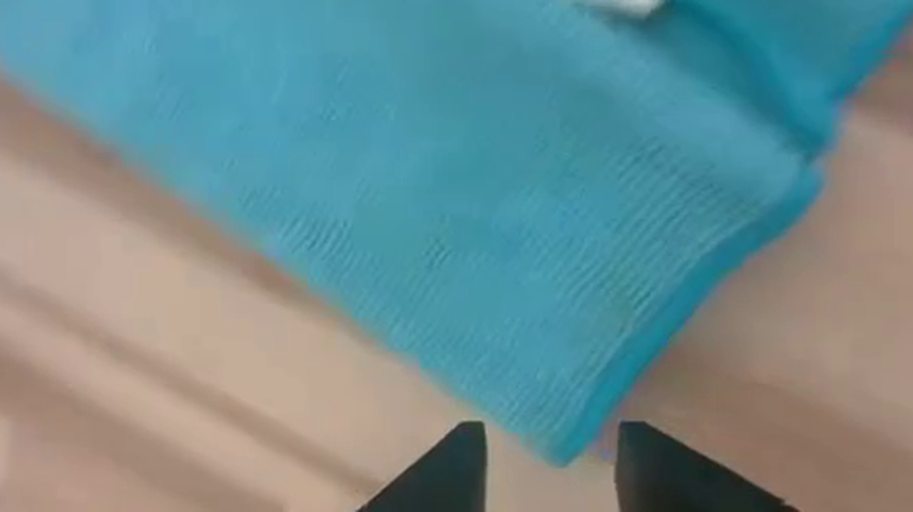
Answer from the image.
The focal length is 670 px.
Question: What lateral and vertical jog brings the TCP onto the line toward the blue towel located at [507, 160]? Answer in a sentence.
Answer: Slide 1 cm to the left and 4 cm up.

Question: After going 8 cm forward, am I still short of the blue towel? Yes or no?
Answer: no

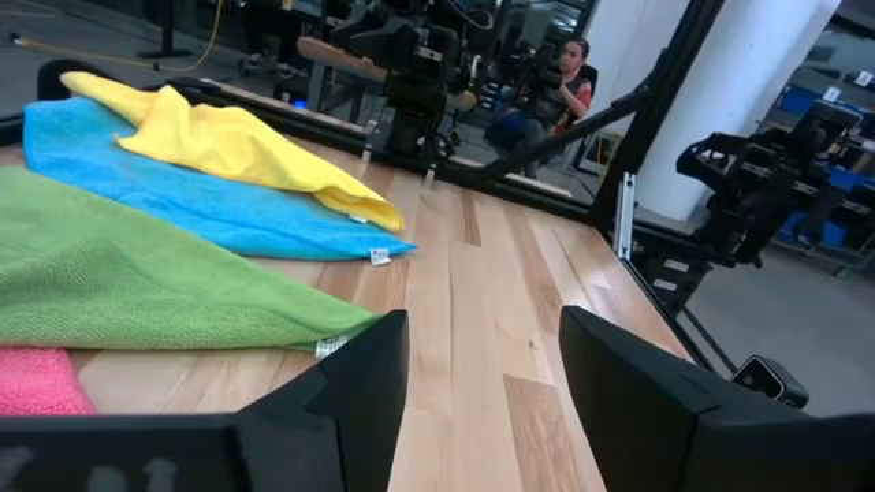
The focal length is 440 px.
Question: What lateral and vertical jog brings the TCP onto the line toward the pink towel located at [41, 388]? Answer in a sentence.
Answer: Slide 21 cm to the left and 8 cm down.

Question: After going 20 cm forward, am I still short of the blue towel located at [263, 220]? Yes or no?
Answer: yes

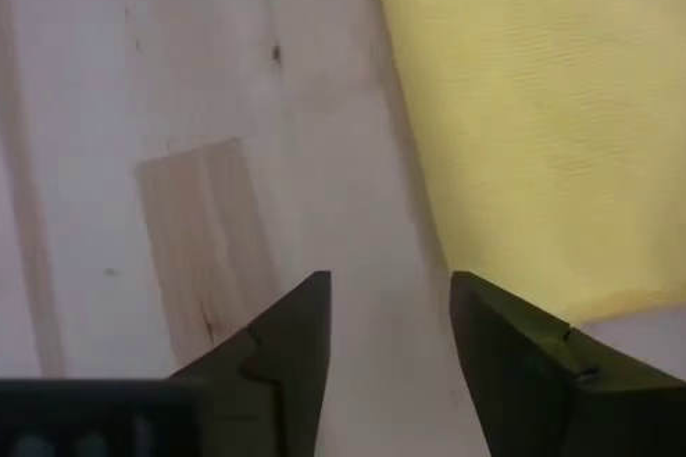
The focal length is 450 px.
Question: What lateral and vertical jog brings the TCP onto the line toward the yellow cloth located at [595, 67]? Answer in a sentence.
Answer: Slide 7 cm to the right and 5 cm up.

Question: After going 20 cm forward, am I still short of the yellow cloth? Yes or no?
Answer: no

